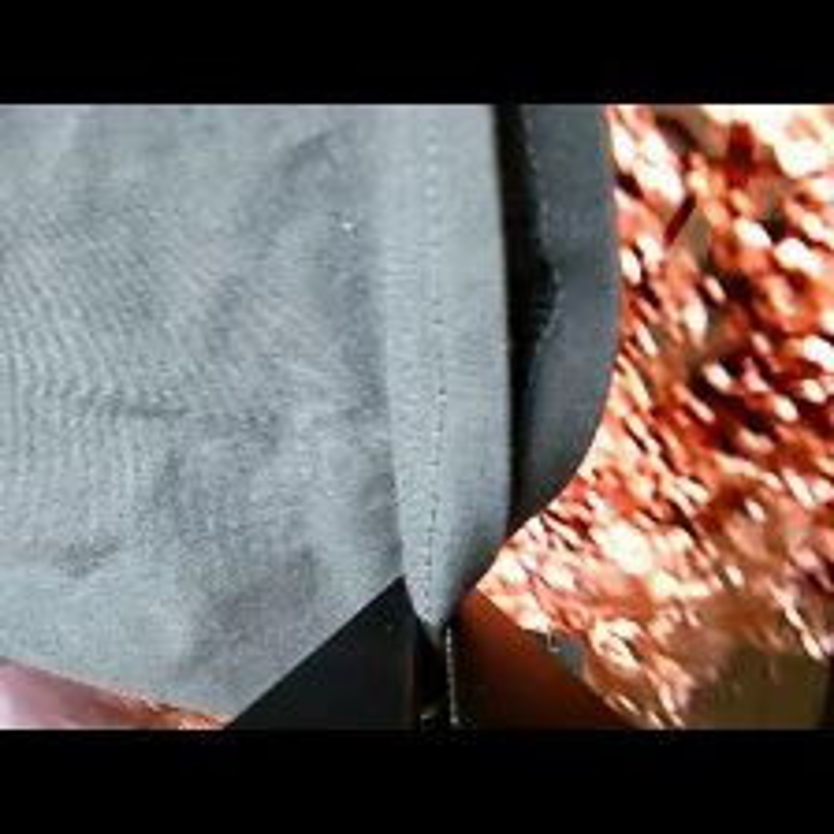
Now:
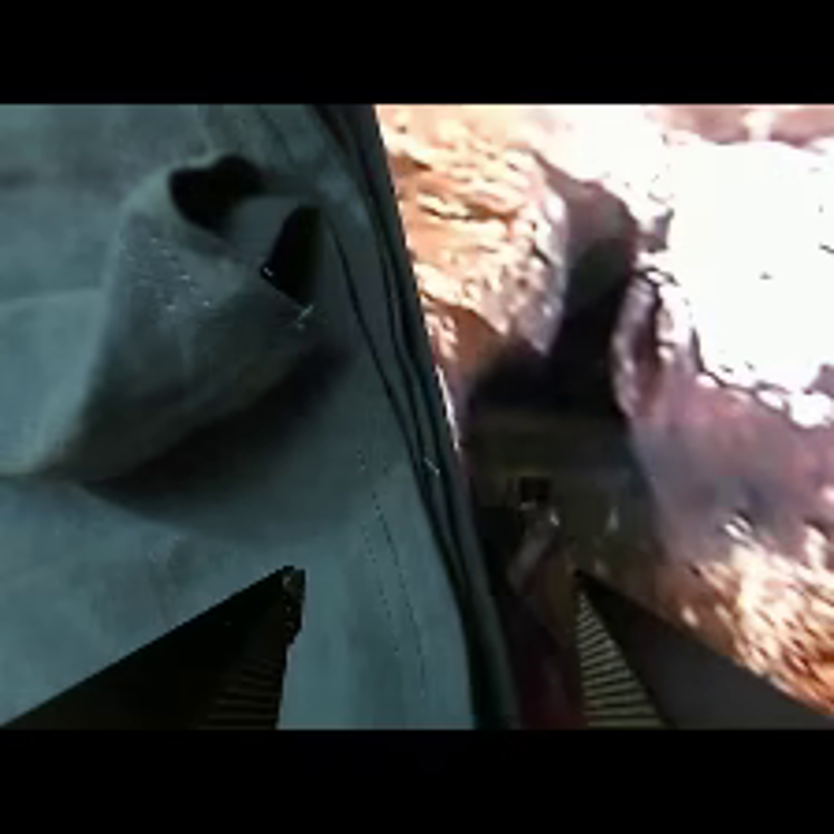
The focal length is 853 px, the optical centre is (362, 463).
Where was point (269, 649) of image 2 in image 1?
on the gripper
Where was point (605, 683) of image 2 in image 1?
on the gripper
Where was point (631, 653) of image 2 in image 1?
on the gripper
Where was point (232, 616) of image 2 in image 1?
on the gripper
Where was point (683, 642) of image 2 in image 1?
on the gripper
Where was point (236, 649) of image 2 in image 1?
on the gripper
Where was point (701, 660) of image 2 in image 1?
on the gripper
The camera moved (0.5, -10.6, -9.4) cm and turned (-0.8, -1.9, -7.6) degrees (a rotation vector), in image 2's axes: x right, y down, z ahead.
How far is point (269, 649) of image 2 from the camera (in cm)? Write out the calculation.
In image 1: it moves with the camera, so can't triangulate
Depth ≈ 14.5 cm
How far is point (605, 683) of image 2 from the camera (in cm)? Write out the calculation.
In image 1: it moves with the camera, so can't triangulate
Depth ≈ 14.2 cm
